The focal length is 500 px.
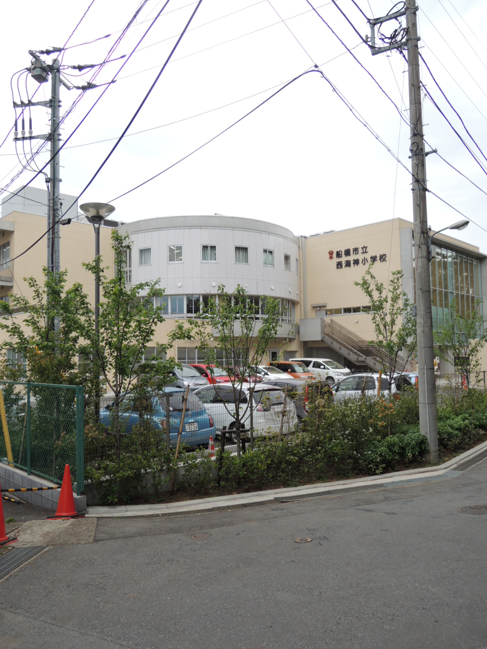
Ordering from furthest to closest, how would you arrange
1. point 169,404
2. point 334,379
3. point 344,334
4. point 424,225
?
point 344,334
point 334,379
point 424,225
point 169,404

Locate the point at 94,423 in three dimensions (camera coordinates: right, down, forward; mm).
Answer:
(-2308, 1535, 7707)

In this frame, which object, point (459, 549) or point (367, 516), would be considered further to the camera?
point (367, 516)

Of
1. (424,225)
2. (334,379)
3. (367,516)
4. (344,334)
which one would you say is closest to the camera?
(367,516)

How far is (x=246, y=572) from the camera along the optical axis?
16.0ft

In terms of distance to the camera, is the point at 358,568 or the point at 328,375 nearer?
the point at 358,568

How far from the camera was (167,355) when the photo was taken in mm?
32500

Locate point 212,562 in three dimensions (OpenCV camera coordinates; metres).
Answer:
(-0.32, 2.48, 5.20)

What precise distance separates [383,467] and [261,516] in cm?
369

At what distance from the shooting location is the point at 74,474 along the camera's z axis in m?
7.32

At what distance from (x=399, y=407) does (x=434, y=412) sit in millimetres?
1297

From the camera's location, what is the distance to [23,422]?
28.5 feet

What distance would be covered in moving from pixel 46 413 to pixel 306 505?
4.35 metres

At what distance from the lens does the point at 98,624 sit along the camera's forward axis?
156 inches

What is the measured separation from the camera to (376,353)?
103 feet

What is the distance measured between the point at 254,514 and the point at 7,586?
133 inches

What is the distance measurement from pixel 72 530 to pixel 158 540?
1.19 meters

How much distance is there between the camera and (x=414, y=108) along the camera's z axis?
1088 centimetres

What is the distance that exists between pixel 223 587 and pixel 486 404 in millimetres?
13080

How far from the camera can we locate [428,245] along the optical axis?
10.7 m

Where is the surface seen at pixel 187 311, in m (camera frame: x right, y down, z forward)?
(-4.08, -0.94, 36.44)

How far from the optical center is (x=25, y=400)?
859cm

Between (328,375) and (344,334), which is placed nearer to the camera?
(328,375)
